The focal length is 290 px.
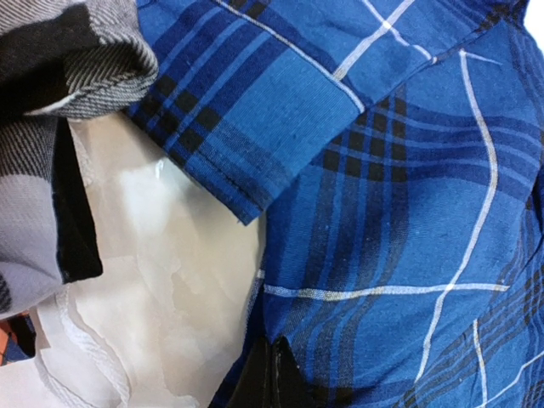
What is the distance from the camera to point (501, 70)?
11.2 centimetres

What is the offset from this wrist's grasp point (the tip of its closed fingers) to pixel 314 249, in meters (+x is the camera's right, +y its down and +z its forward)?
(0.014, -0.036, 0.003)

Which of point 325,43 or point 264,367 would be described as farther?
point 325,43

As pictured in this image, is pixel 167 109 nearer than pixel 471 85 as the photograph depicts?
Yes

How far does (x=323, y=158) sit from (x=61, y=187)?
85 millimetres

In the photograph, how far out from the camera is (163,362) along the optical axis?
9.3cm

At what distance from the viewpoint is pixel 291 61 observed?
89 mm

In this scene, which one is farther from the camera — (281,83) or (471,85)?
(471,85)

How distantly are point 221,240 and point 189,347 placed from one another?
0.04m

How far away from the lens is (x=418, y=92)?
4.32 inches

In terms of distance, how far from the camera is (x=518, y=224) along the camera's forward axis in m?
0.10

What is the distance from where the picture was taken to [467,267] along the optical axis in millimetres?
96

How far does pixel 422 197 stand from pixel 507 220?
50mm

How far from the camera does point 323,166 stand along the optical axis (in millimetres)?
101

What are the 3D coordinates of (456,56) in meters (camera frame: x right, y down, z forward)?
(0.094, -0.073, 0.114)

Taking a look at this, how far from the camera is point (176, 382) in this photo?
0.307 ft

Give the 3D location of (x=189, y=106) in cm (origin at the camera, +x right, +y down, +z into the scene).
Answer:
(-2.7, -3.1, 9.0)

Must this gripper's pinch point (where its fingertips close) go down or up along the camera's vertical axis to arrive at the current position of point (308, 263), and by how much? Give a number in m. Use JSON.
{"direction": "up", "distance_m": 0.031}

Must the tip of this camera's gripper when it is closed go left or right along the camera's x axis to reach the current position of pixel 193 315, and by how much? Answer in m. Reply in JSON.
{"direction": "left", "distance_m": 0.028}

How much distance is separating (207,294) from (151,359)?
3.6cm

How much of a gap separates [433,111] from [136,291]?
14.1 centimetres

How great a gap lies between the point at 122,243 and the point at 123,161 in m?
0.03

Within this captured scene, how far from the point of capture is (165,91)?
9.0cm

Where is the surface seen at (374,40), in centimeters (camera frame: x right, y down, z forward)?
(4.3, -6.6, 10.2)

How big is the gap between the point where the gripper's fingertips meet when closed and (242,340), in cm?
1.2
